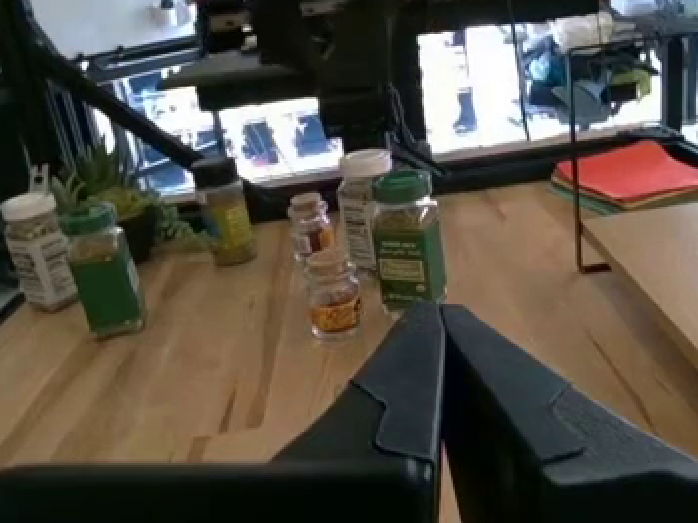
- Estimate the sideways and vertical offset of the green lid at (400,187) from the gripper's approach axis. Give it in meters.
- The alignment correction needed for the green lid at (400,187) in the tool frame is 0.003 meters right and 0.091 meters down.
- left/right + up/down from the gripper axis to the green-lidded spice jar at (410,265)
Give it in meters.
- The sideways and vertical offset from the gripper's axis to the green-lidded spice jar at (410,265) is 0.011 meters right and 0.149 meters down.
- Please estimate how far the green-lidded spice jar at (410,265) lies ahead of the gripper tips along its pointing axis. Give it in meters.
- The green-lidded spice jar at (410,265) is 0.358 meters ahead.
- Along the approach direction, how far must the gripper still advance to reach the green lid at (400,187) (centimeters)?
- 37.4 centimeters forward.
